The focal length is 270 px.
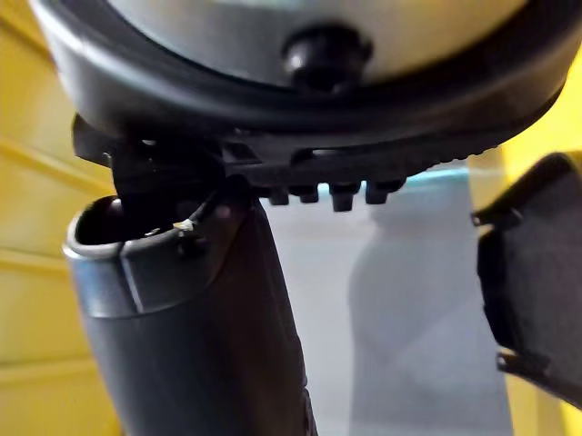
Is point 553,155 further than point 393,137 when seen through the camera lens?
Yes

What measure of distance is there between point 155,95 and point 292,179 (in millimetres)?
38

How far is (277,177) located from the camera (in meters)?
0.077

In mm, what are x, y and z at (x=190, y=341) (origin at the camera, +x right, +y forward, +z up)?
(-23, 61, -26)

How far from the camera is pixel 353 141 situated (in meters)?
0.063

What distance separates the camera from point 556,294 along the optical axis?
0.352 feet

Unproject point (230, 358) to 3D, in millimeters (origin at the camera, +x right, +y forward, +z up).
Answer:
(-16, 68, -34)

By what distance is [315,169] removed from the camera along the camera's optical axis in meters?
0.074

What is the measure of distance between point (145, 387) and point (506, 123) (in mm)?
107

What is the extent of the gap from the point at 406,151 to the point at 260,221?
42 millimetres

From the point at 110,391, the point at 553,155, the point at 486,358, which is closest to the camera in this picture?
the point at 110,391

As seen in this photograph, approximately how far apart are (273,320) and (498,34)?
0.084 meters

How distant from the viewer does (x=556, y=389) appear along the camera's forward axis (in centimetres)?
11.9

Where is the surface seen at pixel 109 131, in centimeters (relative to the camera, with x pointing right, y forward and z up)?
(-4.6, 6.8, 2.2)

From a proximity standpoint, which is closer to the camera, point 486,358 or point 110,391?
point 110,391

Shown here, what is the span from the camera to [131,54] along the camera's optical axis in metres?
0.053

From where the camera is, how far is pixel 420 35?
0.051 metres

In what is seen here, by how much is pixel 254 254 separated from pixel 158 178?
1.23 inches

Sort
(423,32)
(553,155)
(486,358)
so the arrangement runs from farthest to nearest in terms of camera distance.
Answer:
(486,358)
(553,155)
(423,32)

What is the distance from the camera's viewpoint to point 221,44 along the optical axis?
52 mm

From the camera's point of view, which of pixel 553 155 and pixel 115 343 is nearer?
pixel 115 343

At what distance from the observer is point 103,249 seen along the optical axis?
6.0 centimetres
